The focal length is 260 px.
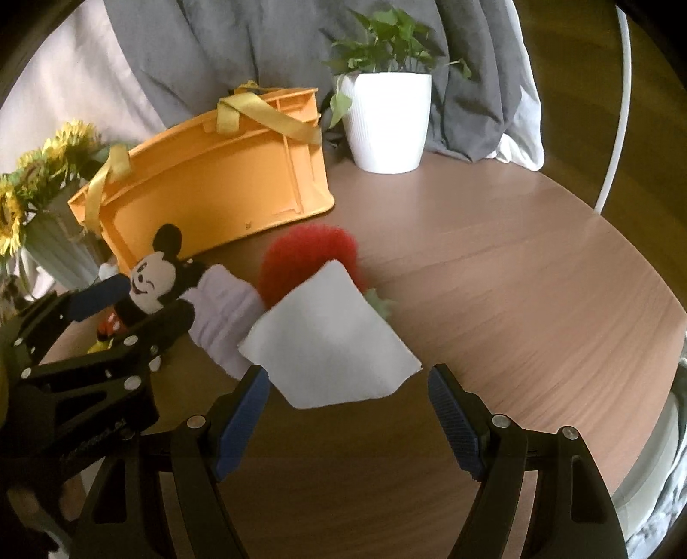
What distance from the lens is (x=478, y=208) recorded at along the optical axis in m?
0.28

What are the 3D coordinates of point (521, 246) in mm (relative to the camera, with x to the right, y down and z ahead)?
(183, -52, 231)

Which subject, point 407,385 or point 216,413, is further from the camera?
point 407,385

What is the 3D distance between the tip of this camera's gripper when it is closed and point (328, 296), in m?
0.04

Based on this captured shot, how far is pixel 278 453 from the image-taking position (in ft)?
0.43

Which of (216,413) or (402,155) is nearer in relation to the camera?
(216,413)

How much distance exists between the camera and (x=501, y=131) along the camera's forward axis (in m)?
0.33

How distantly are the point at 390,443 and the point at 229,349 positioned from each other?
110 millimetres

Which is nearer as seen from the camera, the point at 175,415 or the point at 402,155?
the point at 175,415

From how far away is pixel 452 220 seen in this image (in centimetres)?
26.5

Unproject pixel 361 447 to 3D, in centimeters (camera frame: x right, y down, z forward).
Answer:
(0.8, 8.6, 13.2)

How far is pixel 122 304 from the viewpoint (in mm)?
174

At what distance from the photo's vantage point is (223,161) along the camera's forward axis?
8.00 inches

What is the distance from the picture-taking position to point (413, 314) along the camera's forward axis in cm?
18.9

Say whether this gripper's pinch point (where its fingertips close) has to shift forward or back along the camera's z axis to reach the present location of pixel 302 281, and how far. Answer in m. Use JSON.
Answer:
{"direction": "forward", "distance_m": 0.021}

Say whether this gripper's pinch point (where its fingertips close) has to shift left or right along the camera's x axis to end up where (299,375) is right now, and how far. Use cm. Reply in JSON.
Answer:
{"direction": "left", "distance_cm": 2.7}

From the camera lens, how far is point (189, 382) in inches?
6.53

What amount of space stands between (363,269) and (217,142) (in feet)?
0.57

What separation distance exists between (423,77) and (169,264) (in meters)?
0.36

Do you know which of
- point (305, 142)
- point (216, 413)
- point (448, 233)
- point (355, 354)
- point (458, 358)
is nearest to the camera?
point (216, 413)

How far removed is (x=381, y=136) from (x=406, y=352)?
0.964 feet

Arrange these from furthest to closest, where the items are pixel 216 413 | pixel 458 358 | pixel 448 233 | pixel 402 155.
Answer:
pixel 402 155 > pixel 448 233 > pixel 458 358 > pixel 216 413

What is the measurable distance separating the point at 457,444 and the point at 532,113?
0.53m

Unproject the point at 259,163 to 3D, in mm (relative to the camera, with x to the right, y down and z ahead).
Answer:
(-85, -127, 221)

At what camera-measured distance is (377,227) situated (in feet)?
0.87

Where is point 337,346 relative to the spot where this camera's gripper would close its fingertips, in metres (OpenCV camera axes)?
(-0.006, -0.010, 0.008)

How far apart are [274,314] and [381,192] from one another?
240mm
